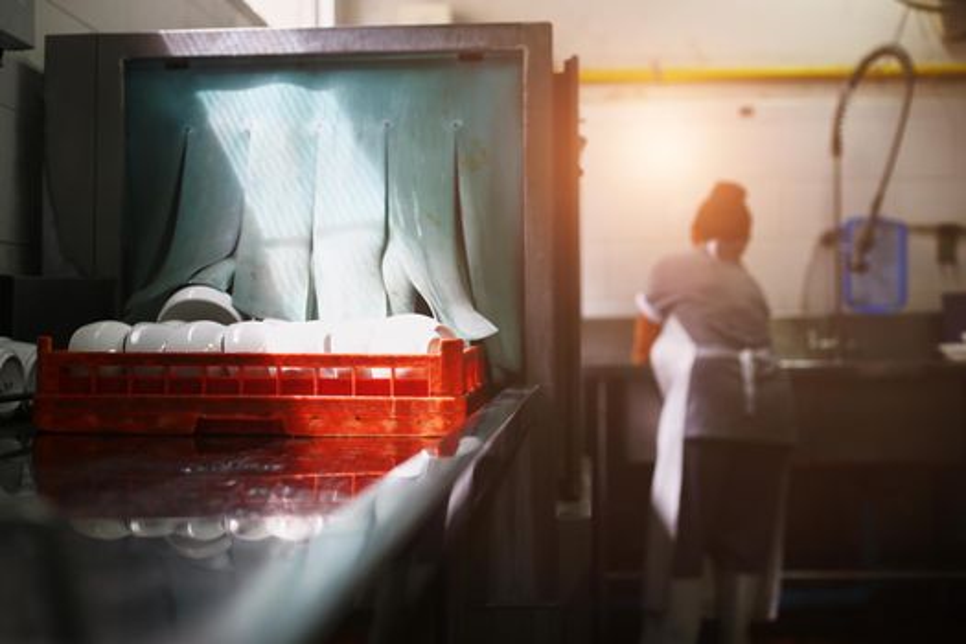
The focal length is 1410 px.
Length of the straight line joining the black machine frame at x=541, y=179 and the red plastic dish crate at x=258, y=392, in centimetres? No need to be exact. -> 50 cm
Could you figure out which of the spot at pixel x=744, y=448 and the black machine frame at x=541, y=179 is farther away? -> the spot at pixel x=744, y=448
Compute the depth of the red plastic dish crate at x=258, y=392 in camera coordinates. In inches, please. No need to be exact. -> 61 in
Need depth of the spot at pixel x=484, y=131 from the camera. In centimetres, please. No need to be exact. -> 184 cm
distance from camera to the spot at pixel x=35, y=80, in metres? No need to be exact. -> 1.85 m
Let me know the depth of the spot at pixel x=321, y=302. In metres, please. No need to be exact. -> 1.81 m
